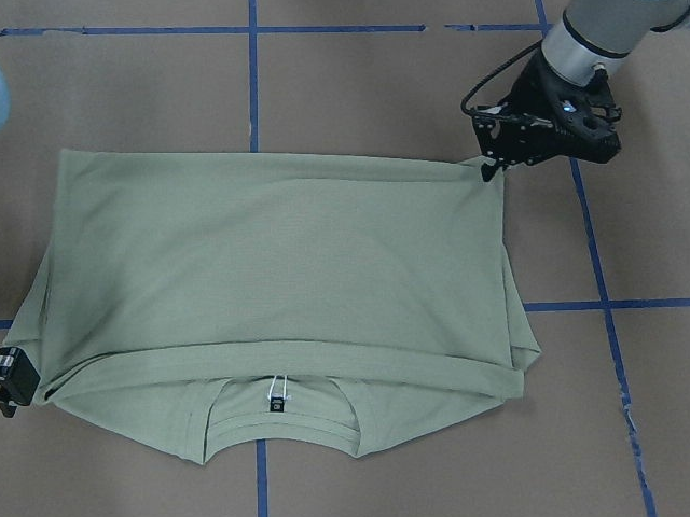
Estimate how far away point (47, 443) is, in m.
0.77
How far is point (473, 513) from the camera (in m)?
0.76
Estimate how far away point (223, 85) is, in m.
0.96
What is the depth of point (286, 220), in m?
0.87
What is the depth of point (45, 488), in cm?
75.1
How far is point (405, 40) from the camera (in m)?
1.01
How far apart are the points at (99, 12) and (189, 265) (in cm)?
40.1
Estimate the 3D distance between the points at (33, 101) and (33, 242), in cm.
19.4
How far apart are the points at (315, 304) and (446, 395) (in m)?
0.17
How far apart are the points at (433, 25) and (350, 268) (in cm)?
38.0
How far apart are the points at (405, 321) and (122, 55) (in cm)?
50.2
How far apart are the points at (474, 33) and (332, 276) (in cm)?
41.1
